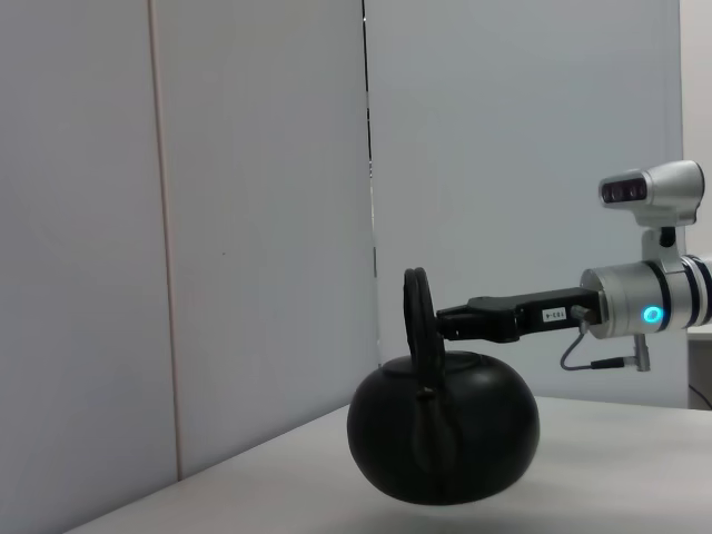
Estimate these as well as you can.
true distance the surface at (x=217, y=267) to the handle @ (x=421, y=318): 30.2 centimetres
the teapot @ (x=446, y=438) camera distance: 42.8 centimetres
sensor-to-handle @ (x=421, y=318) distance: 44.5 centimetres
camera-to-surface at (x=615, y=120) distance: 81.3 centimetres
